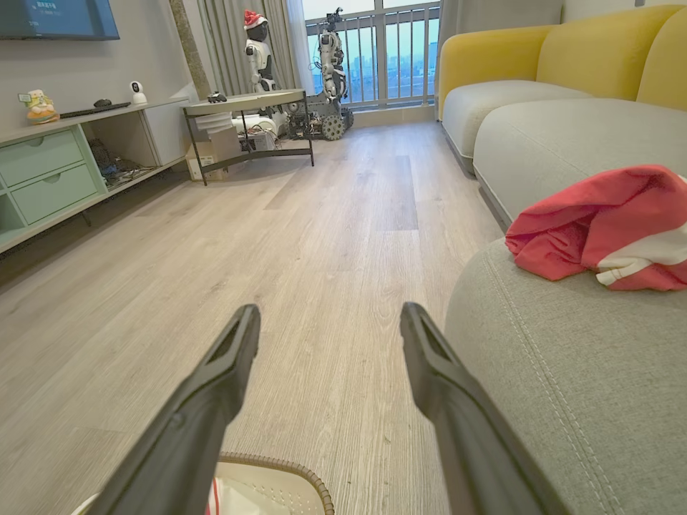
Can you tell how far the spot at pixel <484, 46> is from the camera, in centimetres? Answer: Approximately 246.5 cm
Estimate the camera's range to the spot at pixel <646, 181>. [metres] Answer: Approximately 0.312 m
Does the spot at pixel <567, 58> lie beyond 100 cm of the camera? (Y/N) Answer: Y
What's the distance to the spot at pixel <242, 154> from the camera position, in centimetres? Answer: Approximately 256.2 cm
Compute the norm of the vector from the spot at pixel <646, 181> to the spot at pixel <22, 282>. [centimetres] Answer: Approximately 187.2 cm
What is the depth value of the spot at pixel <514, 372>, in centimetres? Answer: Approximately 32.3 cm
